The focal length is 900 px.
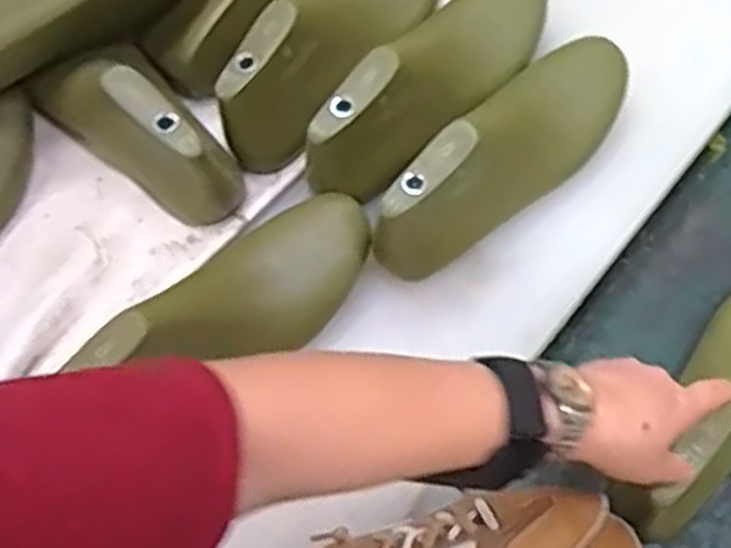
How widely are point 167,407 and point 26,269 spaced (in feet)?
1.290

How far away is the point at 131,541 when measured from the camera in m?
0.307

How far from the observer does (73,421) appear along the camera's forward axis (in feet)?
0.985

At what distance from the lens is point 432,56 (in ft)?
2.165

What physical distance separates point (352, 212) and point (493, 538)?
26.1 centimetres

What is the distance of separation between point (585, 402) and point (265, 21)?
1.196ft

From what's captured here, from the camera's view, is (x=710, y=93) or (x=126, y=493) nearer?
(x=126, y=493)

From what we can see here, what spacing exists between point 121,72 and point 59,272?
0.146 metres

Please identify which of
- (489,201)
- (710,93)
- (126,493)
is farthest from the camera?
(710,93)

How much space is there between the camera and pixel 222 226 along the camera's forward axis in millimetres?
679

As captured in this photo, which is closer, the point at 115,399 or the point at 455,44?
the point at 115,399

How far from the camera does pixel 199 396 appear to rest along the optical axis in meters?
0.336

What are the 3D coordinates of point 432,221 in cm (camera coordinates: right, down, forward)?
(4.7, -3.5, 61.6)

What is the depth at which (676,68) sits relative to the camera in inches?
28.53

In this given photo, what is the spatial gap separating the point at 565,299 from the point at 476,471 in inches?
9.30

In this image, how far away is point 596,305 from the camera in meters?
0.689

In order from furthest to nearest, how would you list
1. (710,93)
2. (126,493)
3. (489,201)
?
(710,93) → (489,201) → (126,493)

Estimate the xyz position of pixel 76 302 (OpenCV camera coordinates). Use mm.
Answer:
(-197, 21, 657)

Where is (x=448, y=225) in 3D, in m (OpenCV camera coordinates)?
(0.059, -0.034, 0.628)

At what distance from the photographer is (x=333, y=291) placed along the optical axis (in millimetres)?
649

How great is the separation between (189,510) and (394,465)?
11.0 centimetres

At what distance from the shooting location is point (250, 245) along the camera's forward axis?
0.642 m
